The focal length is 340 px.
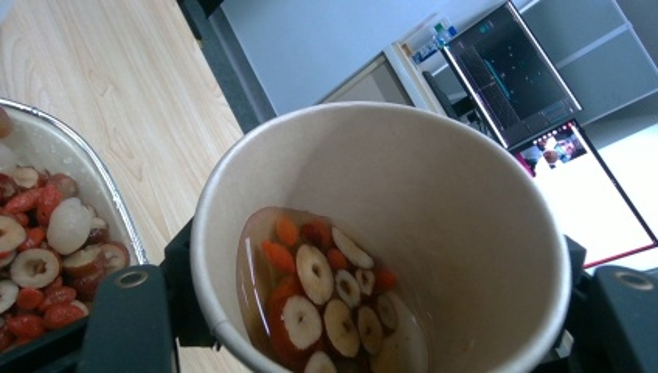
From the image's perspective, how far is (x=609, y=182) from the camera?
138.0cm

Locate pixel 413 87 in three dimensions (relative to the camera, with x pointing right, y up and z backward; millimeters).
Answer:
(343, 395, -1350)

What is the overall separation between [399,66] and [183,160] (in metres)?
1.183

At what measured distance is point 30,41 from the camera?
0.313 metres

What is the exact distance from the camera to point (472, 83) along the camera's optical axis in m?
1.623

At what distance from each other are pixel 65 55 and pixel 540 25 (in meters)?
2.031

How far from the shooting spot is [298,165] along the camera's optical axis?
103 millimetres

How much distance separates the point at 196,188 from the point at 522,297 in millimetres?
365

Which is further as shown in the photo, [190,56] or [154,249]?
[190,56]

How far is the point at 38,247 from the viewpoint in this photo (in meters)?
0.132

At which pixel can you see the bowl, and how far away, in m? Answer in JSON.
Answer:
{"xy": [76, 176], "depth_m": 0.170}

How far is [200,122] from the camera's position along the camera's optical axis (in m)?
0.444

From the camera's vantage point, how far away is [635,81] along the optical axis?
1580 millimetres

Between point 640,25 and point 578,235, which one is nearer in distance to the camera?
point 578,235

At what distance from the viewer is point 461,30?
159.0 centimetres

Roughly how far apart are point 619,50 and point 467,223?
2.108m

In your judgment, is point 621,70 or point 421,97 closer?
point 421,97

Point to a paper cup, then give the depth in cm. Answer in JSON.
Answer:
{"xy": [433, 193], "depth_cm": 10.5}

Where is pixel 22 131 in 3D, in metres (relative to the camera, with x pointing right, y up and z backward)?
(-0.145, 0.026, -0.159)
